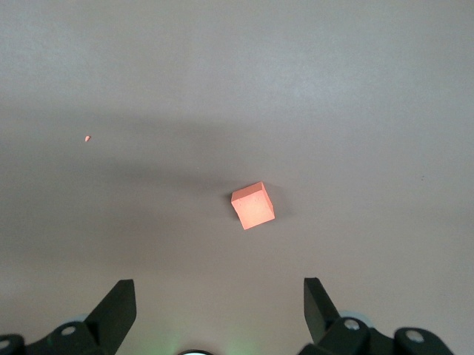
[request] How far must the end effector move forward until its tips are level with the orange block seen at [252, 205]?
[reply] 0.352 meters
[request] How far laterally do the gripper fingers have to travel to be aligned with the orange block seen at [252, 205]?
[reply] 0.039 meters right
